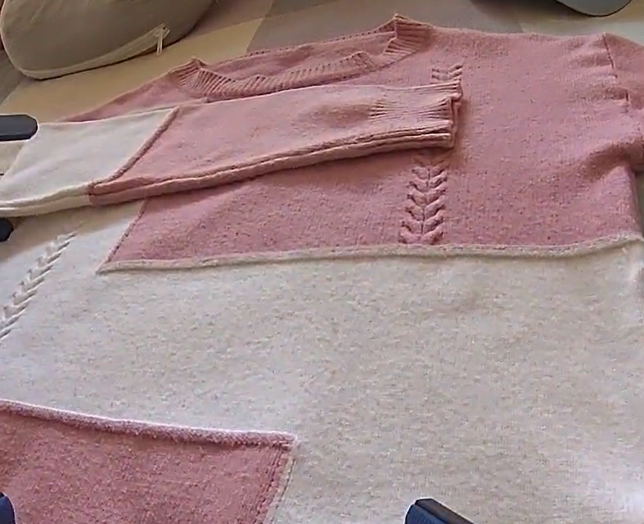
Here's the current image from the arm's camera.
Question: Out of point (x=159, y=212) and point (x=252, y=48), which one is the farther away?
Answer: Looks like point (x=252, y=48).

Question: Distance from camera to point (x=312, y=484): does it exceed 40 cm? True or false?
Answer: False.

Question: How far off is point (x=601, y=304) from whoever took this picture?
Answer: 23.3 cm.

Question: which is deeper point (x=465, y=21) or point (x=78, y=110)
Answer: Point (x=78, y=110) lies farther out.

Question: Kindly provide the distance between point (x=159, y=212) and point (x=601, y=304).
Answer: My estimate is 25.6 cm.

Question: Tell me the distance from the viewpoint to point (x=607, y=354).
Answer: I'd say 21.6 cm.

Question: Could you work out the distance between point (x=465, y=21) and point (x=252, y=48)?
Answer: Around 19.6 cm.

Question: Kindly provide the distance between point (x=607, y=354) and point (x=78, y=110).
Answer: approx 53.1 cm

